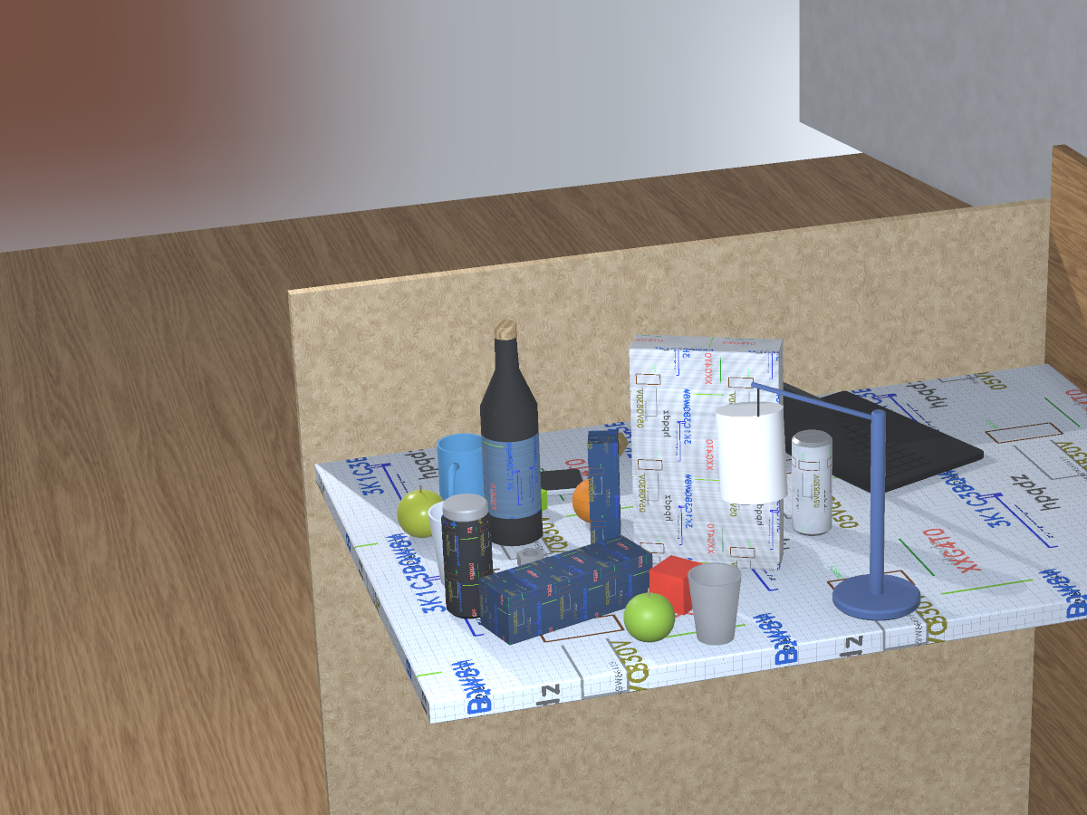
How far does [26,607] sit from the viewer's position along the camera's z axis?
5.579 metres

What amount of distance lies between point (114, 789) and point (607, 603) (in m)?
1.809

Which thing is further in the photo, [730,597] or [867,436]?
[867,436]

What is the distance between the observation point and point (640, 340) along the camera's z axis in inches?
133.52

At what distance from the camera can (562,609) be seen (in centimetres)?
330.6

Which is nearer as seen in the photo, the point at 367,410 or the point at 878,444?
the point at 878,444

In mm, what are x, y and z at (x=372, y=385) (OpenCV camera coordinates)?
(-246, -32, 3853)

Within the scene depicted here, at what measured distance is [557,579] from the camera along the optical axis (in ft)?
10.819

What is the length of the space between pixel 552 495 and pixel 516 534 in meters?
0.167

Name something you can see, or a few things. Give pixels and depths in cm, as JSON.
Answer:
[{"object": "can", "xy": [812, 483], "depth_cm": 350.6}]

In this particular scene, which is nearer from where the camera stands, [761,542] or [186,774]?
[761,542]

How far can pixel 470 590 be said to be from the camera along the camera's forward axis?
3329mm

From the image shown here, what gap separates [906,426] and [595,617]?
0.717 metres

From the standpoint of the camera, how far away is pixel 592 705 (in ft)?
13.589

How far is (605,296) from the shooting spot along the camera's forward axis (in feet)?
12.788

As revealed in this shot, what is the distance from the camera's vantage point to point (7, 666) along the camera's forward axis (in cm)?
533.5

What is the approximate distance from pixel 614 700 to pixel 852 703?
0.401 meters

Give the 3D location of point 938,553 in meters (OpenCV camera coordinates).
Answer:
(0.514, 0.190, 3.475)
